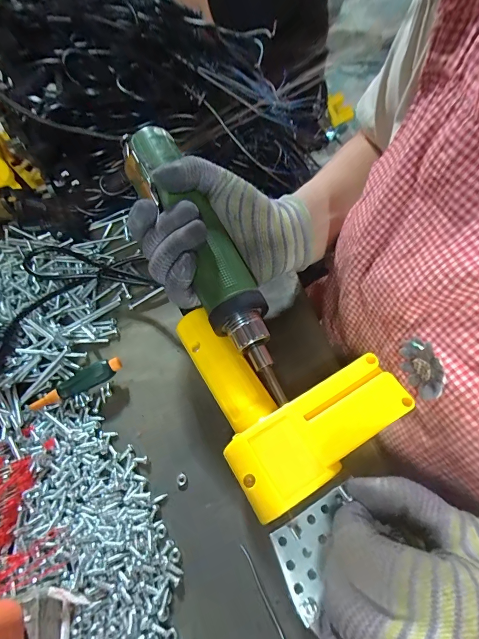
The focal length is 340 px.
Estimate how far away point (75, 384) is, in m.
0.267
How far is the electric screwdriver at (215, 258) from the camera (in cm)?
24.4
